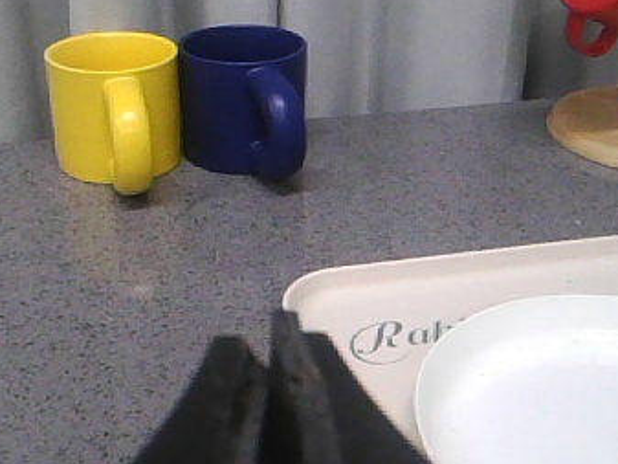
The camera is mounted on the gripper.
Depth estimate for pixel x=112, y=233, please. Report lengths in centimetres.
Estimated at 54.1 cm.

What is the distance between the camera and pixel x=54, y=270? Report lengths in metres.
0.502 m.

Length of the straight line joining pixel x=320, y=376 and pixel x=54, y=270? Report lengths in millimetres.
Just about 424 mm.

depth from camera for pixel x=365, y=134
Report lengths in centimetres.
67.5 cm or so.

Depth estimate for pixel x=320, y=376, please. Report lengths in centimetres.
Maybe 10.4 cm.

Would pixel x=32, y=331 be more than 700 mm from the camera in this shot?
No

